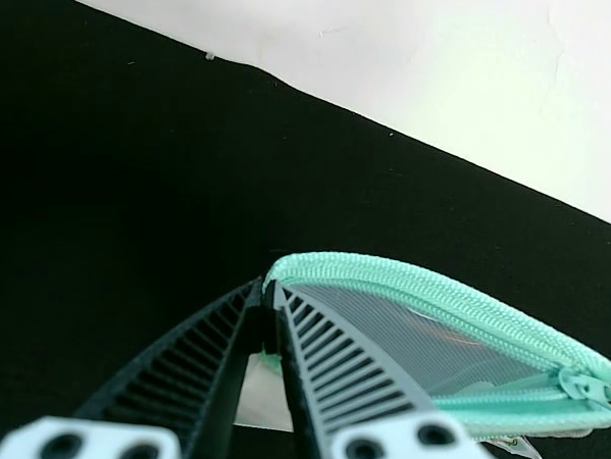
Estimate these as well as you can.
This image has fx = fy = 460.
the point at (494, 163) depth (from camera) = 0.252 metres
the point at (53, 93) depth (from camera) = 0.222 metres
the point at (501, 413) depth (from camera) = 0.156 metres
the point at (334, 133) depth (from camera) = 0.241 metres
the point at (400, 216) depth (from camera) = 0.238 metres
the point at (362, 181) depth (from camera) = 0.238 metres
